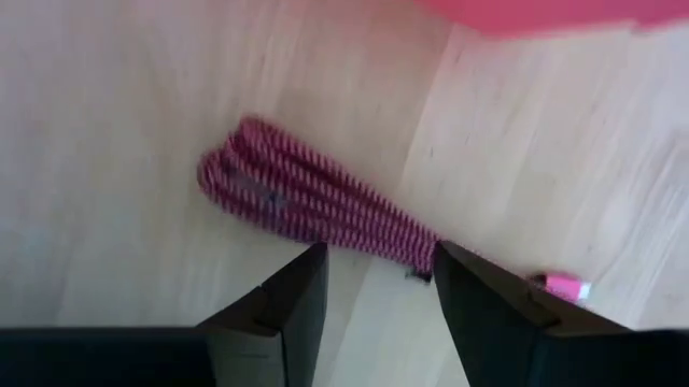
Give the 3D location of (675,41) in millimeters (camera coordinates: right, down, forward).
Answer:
(133, -62, 138)

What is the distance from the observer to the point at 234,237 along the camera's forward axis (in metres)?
0.114

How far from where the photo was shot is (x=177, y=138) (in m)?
0.104

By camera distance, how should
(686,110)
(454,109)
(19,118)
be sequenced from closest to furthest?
(19,118) < (454,109) < (686,110)

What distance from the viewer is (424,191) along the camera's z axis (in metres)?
0.126

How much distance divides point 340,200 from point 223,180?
0.123 feet

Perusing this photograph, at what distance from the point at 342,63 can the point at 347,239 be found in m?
0.058

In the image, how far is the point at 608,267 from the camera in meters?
0.152

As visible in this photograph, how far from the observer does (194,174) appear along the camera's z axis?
10.7cm

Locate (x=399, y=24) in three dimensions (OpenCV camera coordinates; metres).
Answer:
(0.018, -0.056, 0.113)

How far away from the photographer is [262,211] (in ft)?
0.365

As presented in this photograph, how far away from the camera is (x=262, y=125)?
0.353ft

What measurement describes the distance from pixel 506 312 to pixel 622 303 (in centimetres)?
13.8

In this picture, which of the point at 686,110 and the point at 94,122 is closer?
the point at 94,122

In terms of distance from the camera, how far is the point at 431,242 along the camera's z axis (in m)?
0.127

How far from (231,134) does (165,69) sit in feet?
0.086

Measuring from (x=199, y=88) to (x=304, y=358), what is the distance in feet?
0.267

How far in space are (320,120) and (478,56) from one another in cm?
6.1

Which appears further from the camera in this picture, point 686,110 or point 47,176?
point 686,110

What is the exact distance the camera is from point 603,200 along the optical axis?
14.5 cm

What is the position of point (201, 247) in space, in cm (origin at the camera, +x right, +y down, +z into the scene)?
(-4.7, 1.7, 11.2)

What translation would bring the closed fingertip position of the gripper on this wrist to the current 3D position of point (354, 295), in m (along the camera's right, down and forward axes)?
(-0.007, 0.018, 0.018)

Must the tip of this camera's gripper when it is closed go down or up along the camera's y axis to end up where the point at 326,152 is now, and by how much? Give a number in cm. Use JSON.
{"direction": "up", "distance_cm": 3.3}

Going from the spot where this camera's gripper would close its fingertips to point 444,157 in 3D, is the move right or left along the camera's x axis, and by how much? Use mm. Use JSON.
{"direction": "right", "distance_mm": 25}

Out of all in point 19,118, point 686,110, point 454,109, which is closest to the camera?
point 19,118

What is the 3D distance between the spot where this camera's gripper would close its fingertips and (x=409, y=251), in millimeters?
20

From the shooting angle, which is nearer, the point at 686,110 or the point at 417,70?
the point at 417,70
